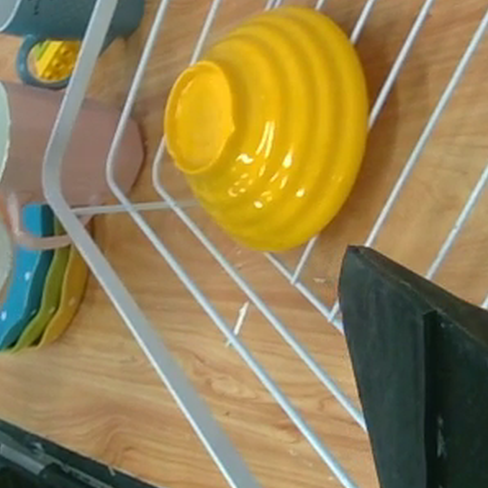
- To bring the pink mug located at (12, 118) to the yellow bowl located at (267, 99), should the robot move it toward the left or the right side of the image?
- right
- Is the width of the yellow bowl located at (267, 99) shorter than 6.9 centimeters? (Y/N)
- N
